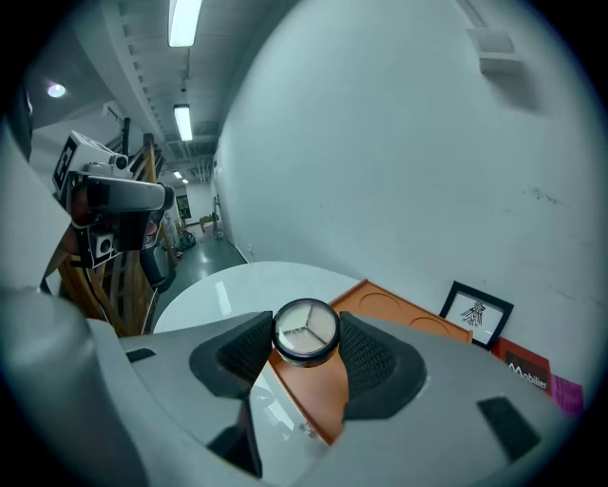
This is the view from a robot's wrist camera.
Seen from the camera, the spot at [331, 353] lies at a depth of 93 millimetres.
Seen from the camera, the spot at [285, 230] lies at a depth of 793 millimetres.
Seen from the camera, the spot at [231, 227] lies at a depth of 2306 millimetres.
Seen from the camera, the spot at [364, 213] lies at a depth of 386 millimetres.
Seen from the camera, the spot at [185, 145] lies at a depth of 2335 millimetres.
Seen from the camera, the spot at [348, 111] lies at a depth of 317 millimetres.
